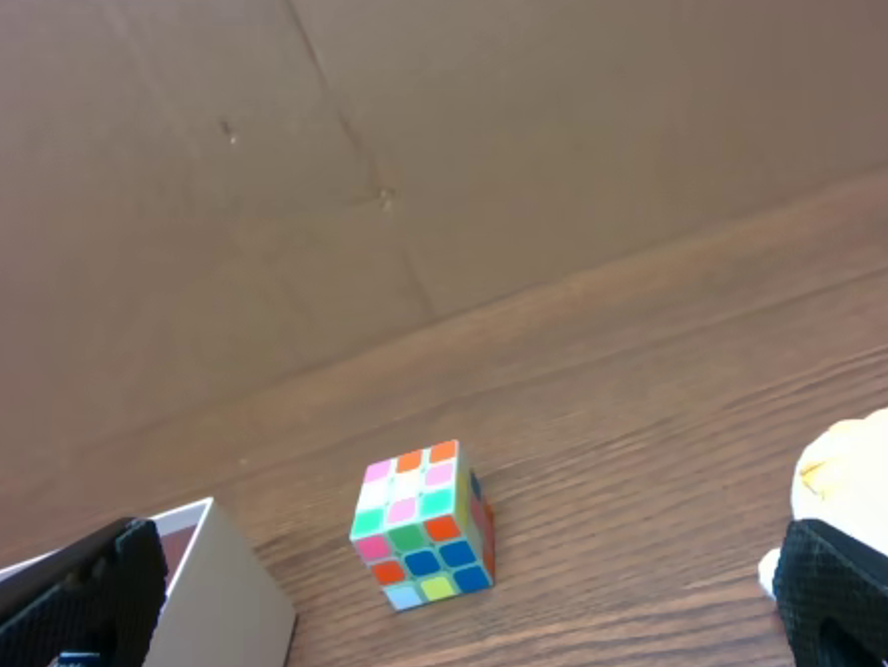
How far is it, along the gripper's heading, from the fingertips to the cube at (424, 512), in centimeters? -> Still 17.3 centimeters.
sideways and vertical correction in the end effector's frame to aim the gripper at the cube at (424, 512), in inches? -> The sideways and vertical offset from the gripper's axis to the cube at (424, 512) is 0.7 inches to the left and 5.6 inches down.
